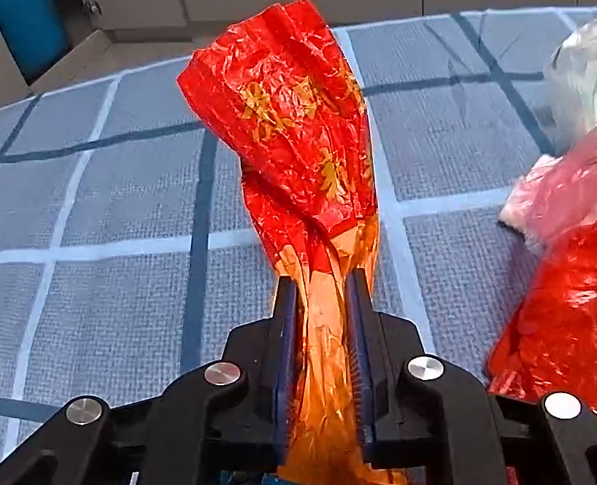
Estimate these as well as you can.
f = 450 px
depth check: pixel <352, 232> beyond pixel <406, 451>?
Answer: yes
depth check: pixel <582, 71> beyond pixel <102, 251>?
Answer: no
depth check: pixel <139, 356> beyond pixel <368, 446>?
Answer: yes
Pixel <374, 300> — depth? Answer in a sentence.
Answer: Relative to the camera, pixel <374, 300> sits at a depth of 203 millimetres.
how far is pixel <139, 356> from pixel <102, 251> in real life
Answer in a sentence.
Answer: Pixel <139, 356> lies at a distance from pixel <102, 251> of about 77 millimetres.
How far is pixel <352, 232> to pixel <582, 71>? Answer in a sentence.
Answer: The actual distance between pixel <352, 232> and pixel <582, 71> is close to 177 millimetres.
need distance pixel <368, 446> to pixel <374, 300>
Answer in a sentence.
Answer: The estimated distance from pixel <374, 300> to pixel <368, 446> is 136 millimetres.
